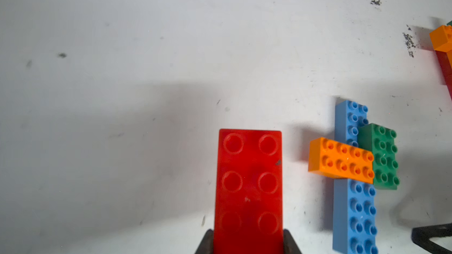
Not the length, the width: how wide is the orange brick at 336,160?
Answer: Around 3.3 cm, I'd say.
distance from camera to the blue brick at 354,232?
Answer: Approximately 16.5 cm.
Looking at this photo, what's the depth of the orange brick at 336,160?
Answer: The camera is 17.9 cm from the orange brick at 336,160.
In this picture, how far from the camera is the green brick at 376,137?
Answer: That's 20.0 cm.
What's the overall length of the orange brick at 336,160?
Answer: Approximately 6.7 cm.
